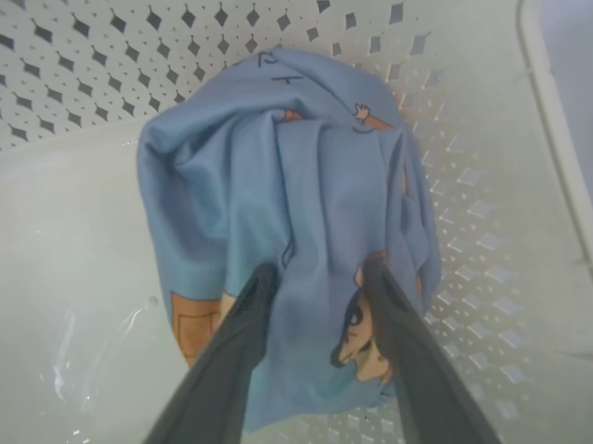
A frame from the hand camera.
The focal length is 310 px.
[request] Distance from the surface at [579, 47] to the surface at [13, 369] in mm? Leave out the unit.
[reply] 439
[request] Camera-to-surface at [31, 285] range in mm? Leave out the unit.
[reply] 164
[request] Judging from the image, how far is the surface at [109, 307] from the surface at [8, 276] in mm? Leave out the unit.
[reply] 51
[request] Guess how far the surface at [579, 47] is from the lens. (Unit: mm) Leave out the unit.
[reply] 215
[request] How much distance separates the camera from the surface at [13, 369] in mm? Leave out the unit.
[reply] 160
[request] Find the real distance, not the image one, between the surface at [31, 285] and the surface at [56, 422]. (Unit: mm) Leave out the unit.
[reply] 70
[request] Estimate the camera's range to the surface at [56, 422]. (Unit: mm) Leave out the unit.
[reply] 160
